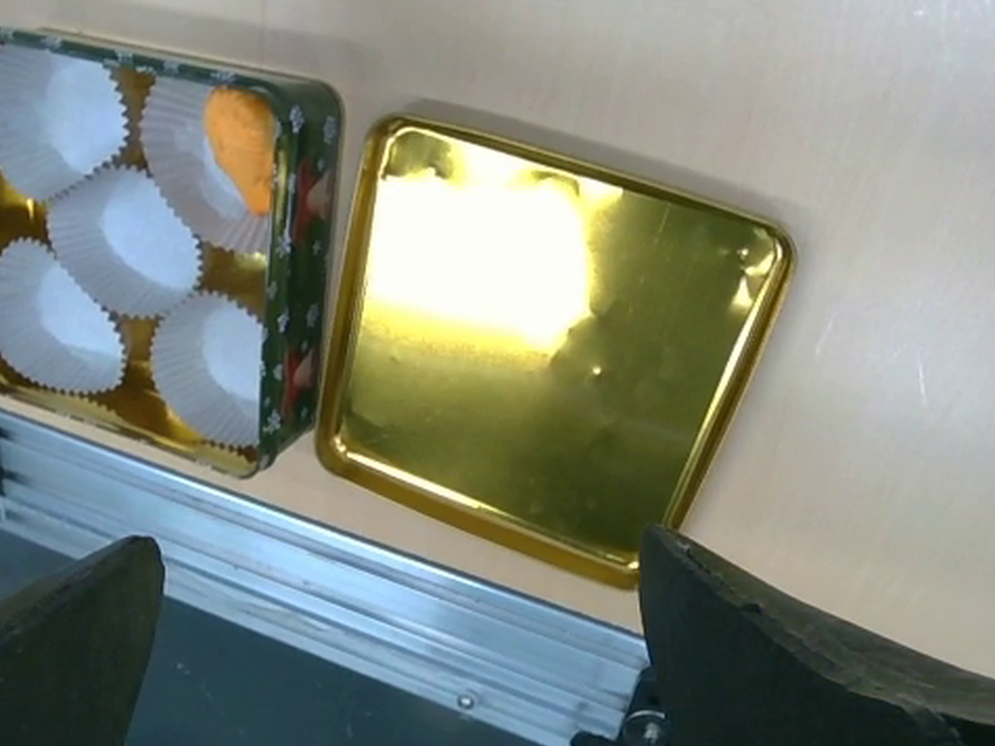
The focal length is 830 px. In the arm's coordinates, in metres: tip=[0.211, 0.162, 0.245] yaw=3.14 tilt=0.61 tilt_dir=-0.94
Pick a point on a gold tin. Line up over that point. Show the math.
Gold tin: pixel (554, 320)
Spot straight below the gripper: (621, 295)
Offset right in the image ~ -0.028 m
Offset up in the image ~ -0.013 m
Image right, in the arm's axes = (cos(yaw), sin(yaw)) = (cos(3.14), sin(3.14)) = (-1.000, 0.002)
Image up, in the arm's axes = (-sin(yaw), cos(yaw)) = (-0.002, -1.000)
Move = offset right * image right + offset up * image up = -0.028 * (-1.000, 0.002) + (-0.013) * (-0.002, -1.000) = (0.028, 0.013) m
Goal = tip + move = (0.211, 0.162) + (0.028, 0.013) = (0.239, 0.175) m
Length of the move = sqrt(0.028**2 + 0.013**2) = 0.031 m
Lined up to begin with (within 0.02 m)? 0.031 >= 0.02, so no
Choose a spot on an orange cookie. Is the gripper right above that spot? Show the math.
Orange cookie: pixel (239, 122)
Spot straight below the gripper: (621, 295)
Offset right in the image ~ -0.145 m
Offset up in the image ~ 0.069 m
Image right, in the arm's axes = (cos(yaw), sin(yaw)) = (cos(3.14), sin(3.14)) = (-1.000, 0.002)
Image up, in the arm's axes = (-sin(yaw), cos(yaw)) = (-0.002, -1.000)
Move = offset right * image right + offset up * image up = -0.145 * (-1.000, 0.002) + 0.069 * (-0.002, -1.000) = (0.145, -0.069) m
Goal = tip + move = (0.211, 0.162) + (0.145, -0.069) = (0.356, 0.093) m
Length of the move = sqrt(0.145**2 + (-0.069)**2) = 0.161 m
Lined up (within 0.02 m)? 0.161 >= 0.02, so no
